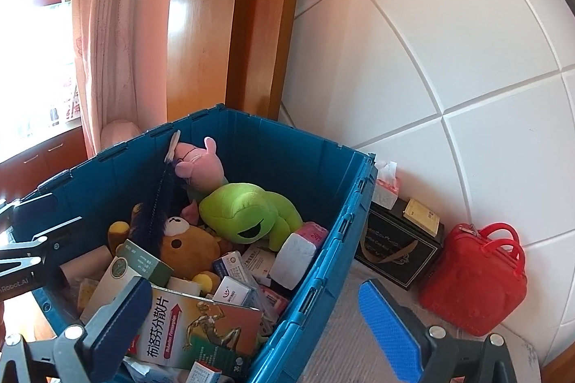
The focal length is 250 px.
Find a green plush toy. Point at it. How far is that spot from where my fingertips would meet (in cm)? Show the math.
Where the fingertips would meet: pixel (256, 276), depth ~ 12.9 cm
Green plush toy: pixel (244, 213), depth ~ 37.7 cm
Ahead = object depth - fingertip depth = 37.7 - 12.9 = 24.8 cm
Right of the fingertips ~ -1.6 cm
Down from the fingertips ~ -2.7 cm
Distance = sqrt(ahead**2 + right**2 + down**2) = sqrt(24.8**2 + (-1.6)**2 + (-2.7)**2) = 25.0 cm
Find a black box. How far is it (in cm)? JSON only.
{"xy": [409, 250], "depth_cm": 51.7}
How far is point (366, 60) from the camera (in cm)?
50.3
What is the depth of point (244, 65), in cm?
61.9
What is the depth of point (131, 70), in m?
1.145
